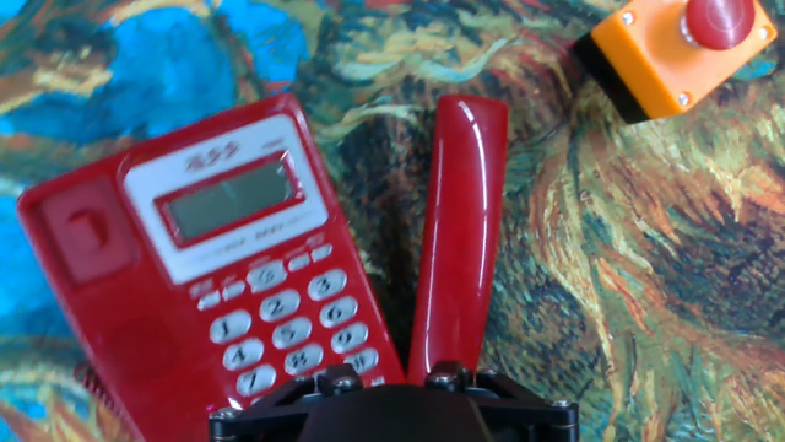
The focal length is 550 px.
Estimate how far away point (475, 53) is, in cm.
37.4
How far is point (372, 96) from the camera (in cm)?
36.6
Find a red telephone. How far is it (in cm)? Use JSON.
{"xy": [189, 235], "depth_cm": 30.8}
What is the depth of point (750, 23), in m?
0.30
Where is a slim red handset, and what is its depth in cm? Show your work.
Pixel: (470, 134)
Edges: (423, 237), (495, 245)
Size in pixels = √((495 − 423)² + (245 − 237)²) = 72 px
True size ≈ 4.6 cm
Distance = focal length × true size / size in pixels = 550 × 4.6 / 72 = 35.1 cm
